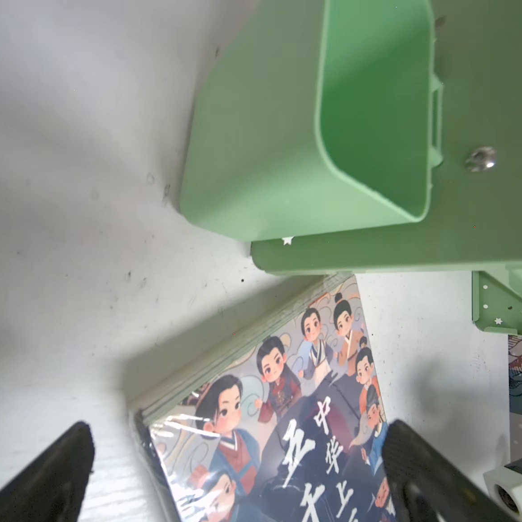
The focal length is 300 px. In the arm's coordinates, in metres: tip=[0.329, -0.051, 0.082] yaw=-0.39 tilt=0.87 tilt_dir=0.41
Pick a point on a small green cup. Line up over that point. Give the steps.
Small green cup: at (274, 140)
Where the gripper would land: (161, 399)
Offset right in the picture ≈ 0.002 m
Offset up in the picture ≈ 0.084 m
Picture right, in the arm's axes = (cos(yaw), sin(yaw)) = (cos(-0.39), sin(-0.39)) = (0.925, -0.380)
Picture up, in the arm's axes = (-sin(yaw), cos(yaw)) = (0.380, 0.925)
Move = offset right · picture right + offset up · picture up = 0.002 · (0.925, -0.380) + 0.084 · (0.380, 0.925) = (0.034, 0.077) m
New position = tip + move = (0.329, -0.051) + (0.034, 0.077) = (0.363, 0.026) m
Distance to move = √(0.034² + 0.077²) = 0.084 m
Already lined up (within 0.02 m)? 0.084 ≥ 0.02, so no
